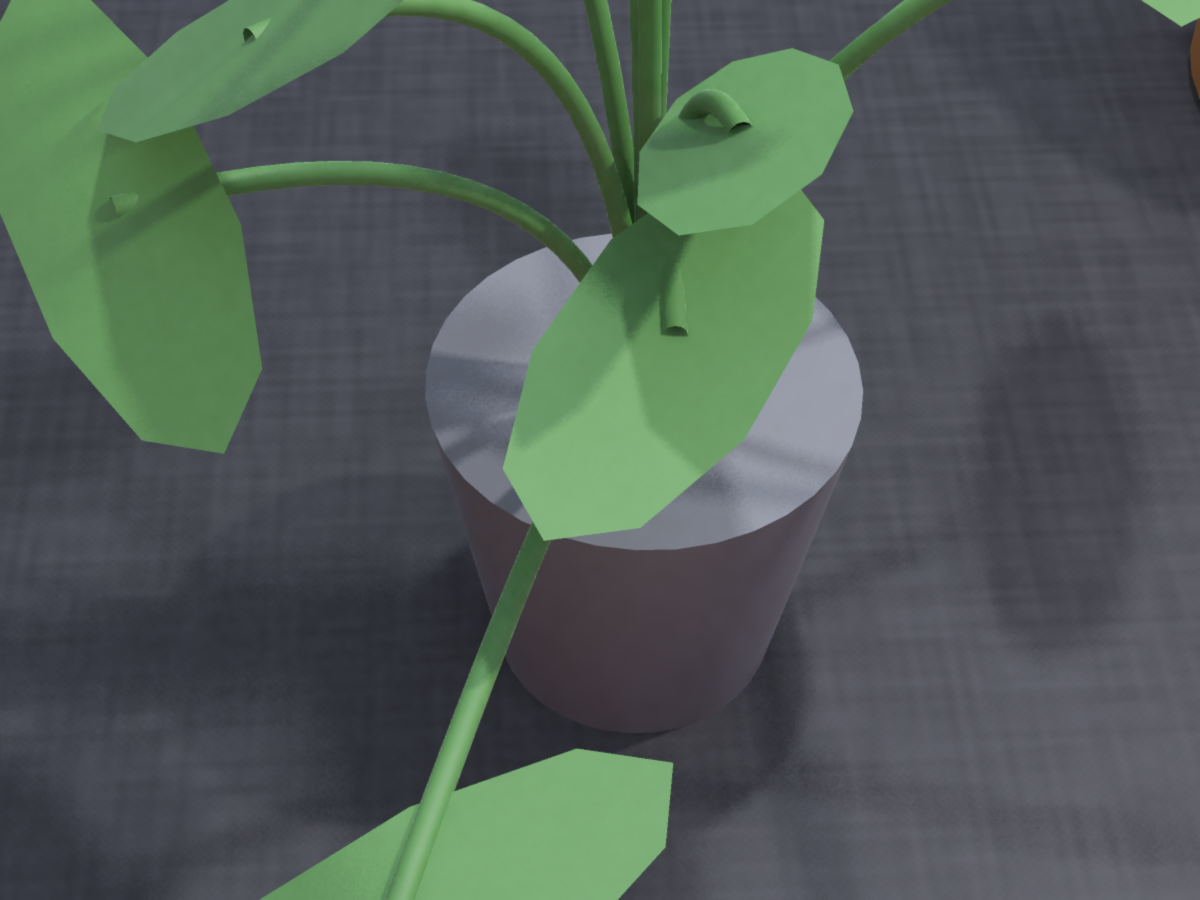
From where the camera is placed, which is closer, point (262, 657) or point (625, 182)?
point (625, 182)

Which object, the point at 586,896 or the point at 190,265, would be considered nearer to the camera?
the point at 586,896

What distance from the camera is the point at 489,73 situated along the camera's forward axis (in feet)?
2.064

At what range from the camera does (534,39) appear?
355mm

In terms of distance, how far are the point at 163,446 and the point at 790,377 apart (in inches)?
6.68

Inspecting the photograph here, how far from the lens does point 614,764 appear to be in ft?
1.036

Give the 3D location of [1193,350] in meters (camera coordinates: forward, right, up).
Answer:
(0.560, 0.150, 0.025)

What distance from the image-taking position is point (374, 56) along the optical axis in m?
0.633

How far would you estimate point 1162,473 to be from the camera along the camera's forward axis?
1.744ft

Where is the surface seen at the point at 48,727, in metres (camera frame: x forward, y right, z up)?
(0.478, -0.119, -0.060)

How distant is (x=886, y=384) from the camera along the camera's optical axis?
55.0 cm

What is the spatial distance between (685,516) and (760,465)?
0.020 metres

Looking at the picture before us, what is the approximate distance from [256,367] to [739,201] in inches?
3.12

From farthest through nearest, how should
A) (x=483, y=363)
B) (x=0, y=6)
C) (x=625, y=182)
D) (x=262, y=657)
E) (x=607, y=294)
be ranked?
(x=0, y=6) > (x=262, y=657) > (x=483, y=363) > (x=625, y=182) > (x=607, y=294)

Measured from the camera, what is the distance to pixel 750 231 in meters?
0.361

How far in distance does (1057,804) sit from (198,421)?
22.1cm

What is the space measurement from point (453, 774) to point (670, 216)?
8.6cm

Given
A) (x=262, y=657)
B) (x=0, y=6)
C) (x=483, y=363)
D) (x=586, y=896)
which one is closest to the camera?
(x=586, y=896)

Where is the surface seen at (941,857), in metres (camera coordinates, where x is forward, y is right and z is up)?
(0.460, 0.071, -0.085)

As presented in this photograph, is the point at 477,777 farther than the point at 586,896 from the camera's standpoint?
Yes

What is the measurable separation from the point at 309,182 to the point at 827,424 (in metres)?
0.122

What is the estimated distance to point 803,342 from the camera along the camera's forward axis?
1.473 ft

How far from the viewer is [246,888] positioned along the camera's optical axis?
45.2cm
